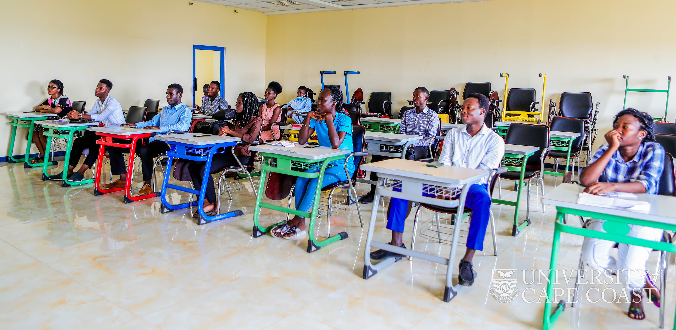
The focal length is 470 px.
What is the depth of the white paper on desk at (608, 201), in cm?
208.4
